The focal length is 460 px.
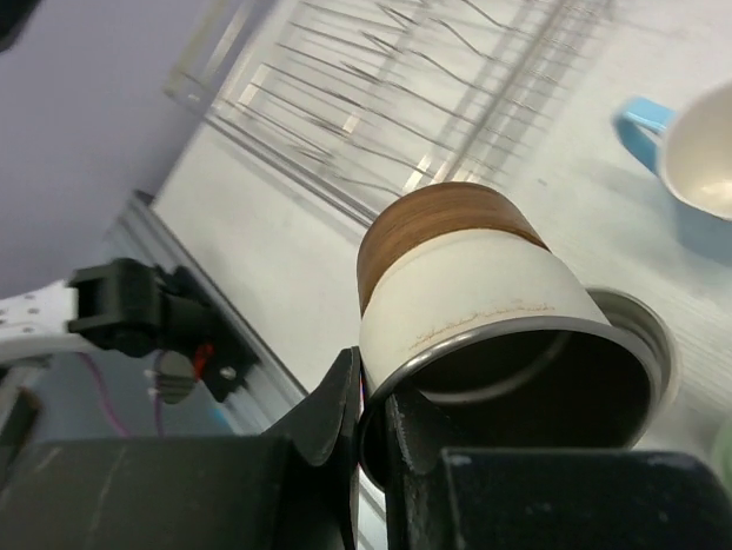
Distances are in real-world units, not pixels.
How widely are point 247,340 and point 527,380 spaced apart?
406 mm

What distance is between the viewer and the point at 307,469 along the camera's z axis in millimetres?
45

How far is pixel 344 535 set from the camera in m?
0.070

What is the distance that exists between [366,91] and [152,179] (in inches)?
15.84

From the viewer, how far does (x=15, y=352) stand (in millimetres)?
437

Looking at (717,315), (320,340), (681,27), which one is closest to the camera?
(717,315)

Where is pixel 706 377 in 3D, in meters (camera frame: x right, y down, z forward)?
(0.224, 0.067, 0.295)

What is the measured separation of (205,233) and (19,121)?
263 millimetres

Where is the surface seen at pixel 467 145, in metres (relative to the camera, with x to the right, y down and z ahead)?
(0.095, -0.120, 0.430)

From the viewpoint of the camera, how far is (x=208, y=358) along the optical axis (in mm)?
528

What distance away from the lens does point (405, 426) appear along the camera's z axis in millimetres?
80

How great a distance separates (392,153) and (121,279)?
0.972ft

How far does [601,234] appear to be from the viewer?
1.151ft

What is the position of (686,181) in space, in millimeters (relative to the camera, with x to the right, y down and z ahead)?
(190, -55, 268)

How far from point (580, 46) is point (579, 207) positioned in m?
0.149

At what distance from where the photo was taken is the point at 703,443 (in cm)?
28.8

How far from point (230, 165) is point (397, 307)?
55.4 centimetres

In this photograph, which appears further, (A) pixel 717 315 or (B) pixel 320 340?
(B) pixel 320 340

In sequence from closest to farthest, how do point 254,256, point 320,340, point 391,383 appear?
point 391,383 → point 320,340 → point 254,256

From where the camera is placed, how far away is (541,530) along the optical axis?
29 millimetres

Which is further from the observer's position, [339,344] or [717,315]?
[339,344]

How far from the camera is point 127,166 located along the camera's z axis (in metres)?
0.699

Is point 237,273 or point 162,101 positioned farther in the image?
point 162,101
